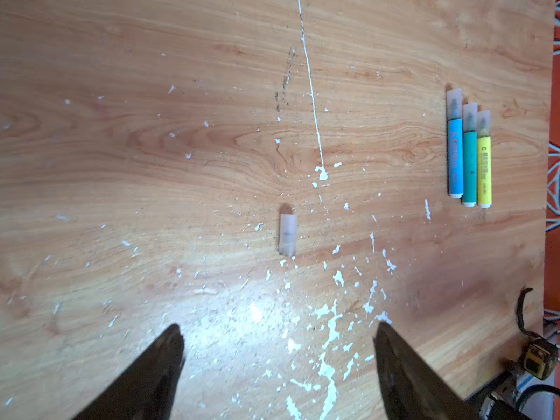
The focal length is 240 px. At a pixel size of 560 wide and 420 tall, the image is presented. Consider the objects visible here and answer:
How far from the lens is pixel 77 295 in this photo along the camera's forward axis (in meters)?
0.16

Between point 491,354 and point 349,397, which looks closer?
point 349,397

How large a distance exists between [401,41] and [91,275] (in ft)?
1.23

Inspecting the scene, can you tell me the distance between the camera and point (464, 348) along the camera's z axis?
0.38m

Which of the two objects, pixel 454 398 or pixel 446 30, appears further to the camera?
pixel 446 30

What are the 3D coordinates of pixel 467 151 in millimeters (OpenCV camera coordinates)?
(265, -79, 338)

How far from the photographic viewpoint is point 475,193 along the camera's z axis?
13.42 inches

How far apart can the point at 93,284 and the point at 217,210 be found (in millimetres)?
97

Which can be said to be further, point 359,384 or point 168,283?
point 359,384

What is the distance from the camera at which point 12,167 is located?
5.48 inches

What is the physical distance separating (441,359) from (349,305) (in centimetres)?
20.9

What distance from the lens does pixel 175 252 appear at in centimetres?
18.4

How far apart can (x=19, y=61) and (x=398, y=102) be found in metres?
0.33

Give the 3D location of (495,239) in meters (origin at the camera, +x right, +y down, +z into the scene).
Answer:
(0.360, 0.046, 0.403)

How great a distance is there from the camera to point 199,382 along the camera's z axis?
201 mm

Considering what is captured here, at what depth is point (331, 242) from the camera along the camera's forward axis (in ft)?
0.83

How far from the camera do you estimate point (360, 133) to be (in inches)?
10.14
